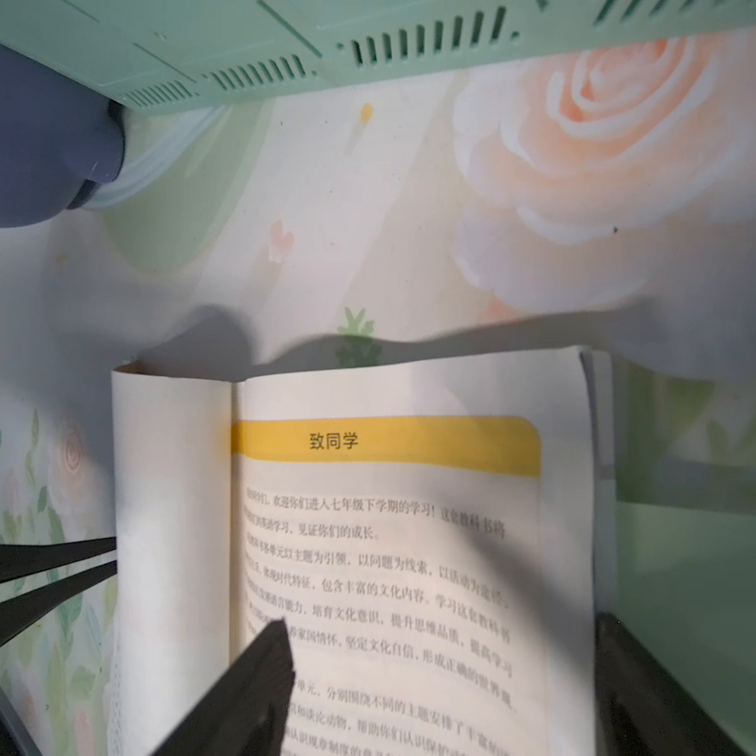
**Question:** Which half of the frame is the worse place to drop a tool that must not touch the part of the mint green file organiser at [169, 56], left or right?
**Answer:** left

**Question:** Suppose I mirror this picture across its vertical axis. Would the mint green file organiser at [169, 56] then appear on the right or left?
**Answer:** right

